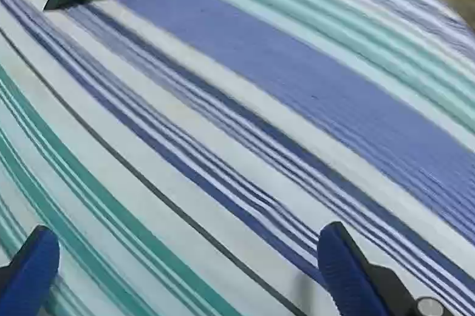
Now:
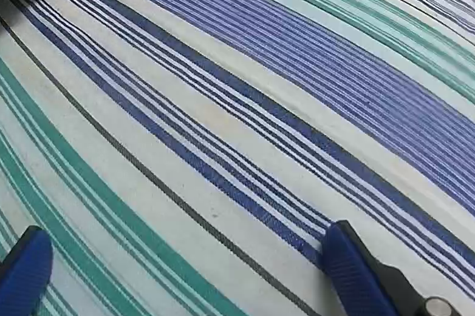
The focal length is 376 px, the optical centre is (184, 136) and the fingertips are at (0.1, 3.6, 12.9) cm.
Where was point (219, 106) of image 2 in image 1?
[193, 109]
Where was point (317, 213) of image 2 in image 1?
[289, 213]
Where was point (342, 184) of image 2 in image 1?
[310, 184]
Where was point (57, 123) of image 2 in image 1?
[49, 122]
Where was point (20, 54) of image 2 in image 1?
[15, 58]
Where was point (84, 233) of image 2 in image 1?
[87, 232]
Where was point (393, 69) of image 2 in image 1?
[359, 74]
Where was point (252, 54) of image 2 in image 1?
[225, 62]
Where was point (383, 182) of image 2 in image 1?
[352, 187]
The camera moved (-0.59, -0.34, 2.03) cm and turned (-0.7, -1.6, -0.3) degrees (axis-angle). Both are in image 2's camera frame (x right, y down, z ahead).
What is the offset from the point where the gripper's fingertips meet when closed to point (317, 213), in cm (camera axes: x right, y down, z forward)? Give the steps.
In image 1: (289, 213)
Lens distortion: too large to triangulate
Estimated depth ≈ 12.4 cm
Right of the camera ≈ 4.7 cm
Down from the camera ≈ 2.7 cm
From the fingertips = (right, down, depth) - fingertips = (4.7, 2.7, 12.4) - (0.1, 3.6, 12.9) = (4.6, -0.9, -0.5) cm
If I closed now, would that point be between the fingertips? maybe
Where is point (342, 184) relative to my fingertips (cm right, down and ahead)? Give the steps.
In image 1: (310, 184)
Lens distortion: too large to triangulate
Estimated depth ≈ 13.0 cm
Right of the camera ≈ 5.9 cm
Down from the camera ≈ 1.8 cm
From the fingertips = (right, down, depth) - fingertips = (5.9, 1.8, 13.0) - (0.1, 3.6, 12.9) = (5.8, -1.8, 0.1) cm
If I closed now, would that point be between the fingertips? no
